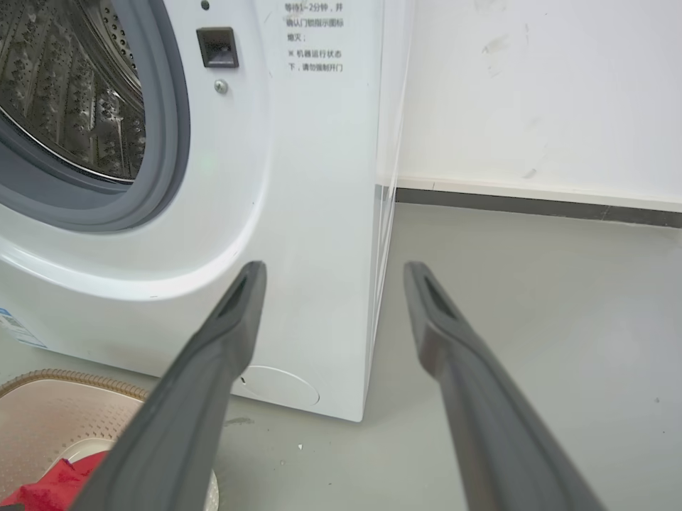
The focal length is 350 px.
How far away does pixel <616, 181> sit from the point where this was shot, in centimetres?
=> 77.1 centimetres
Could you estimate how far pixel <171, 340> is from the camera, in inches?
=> 16.9 inches
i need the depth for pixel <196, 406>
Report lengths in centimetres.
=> 6.5 centimetres
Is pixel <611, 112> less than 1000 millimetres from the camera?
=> Yep
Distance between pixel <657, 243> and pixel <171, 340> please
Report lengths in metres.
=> 0.988 metres
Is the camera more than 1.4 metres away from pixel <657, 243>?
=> Nope
